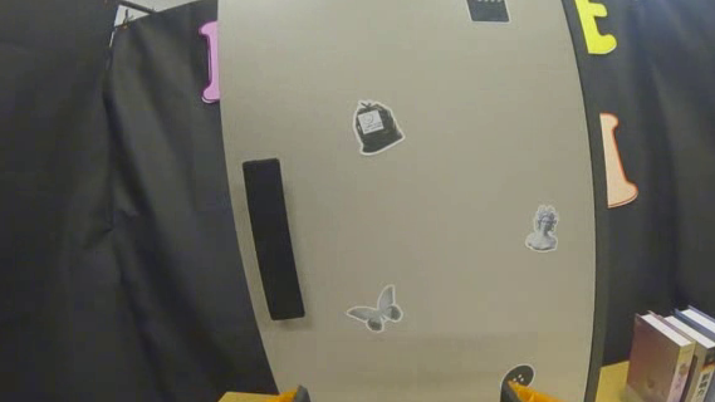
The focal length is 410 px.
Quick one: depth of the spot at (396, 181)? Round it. 0.33 metres.
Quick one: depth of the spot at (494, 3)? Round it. 0.33 metres.
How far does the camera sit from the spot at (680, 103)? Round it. 0.94 metres.
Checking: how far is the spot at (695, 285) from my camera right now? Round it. 0.88 metres.
